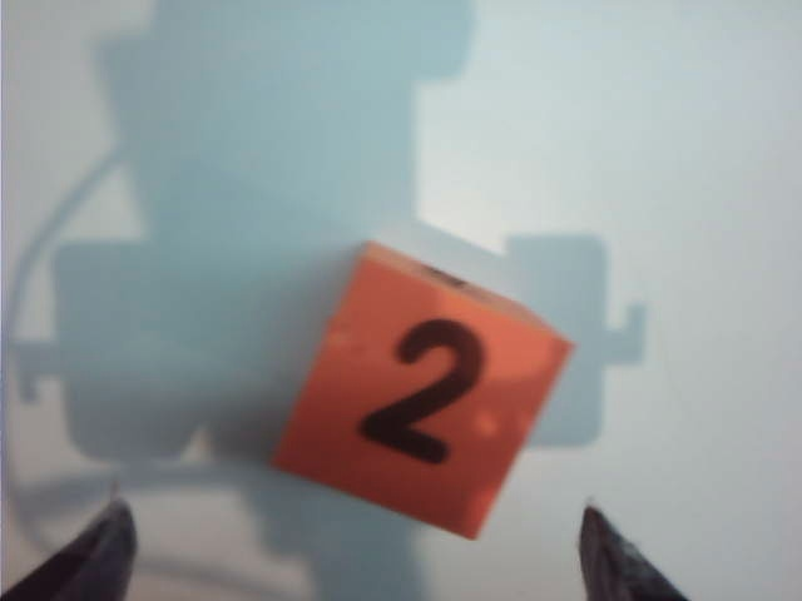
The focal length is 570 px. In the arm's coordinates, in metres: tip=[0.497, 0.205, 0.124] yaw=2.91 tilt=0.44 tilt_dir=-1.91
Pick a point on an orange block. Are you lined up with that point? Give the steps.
Orange block: at (432, 376)
Going straight down, the gripper lands at: (363, 452)
Error right in the picture ≈ 0.015 m
Error up in the picture ≈ 0.018 m
Picture right, in the arm's axes = (cos(yaw), sin(yaw)) = (cos(2.91), sin(2.91)) = (-0.973, 0.230)
Picture up, in the arm's axes = (-sin(yaw), cos(yaw)) = (-0.230, -0.973)
Move = error right × picture right + error up × picture up = 0.015 × (-0.973, 0.230) + 0.018 × (-0.230, -0.973) = (-0.019, -0.014) m
Goal = tip + move = (0.497, 0.205) + (-0.019, -0.014) = (0.478, 0.191) m
Distance to move = √((-0.019)² + (-0.014)²) = 0.024 m
Lined up (within 0.02 m)? 0.024 ≥ 0.02, so no
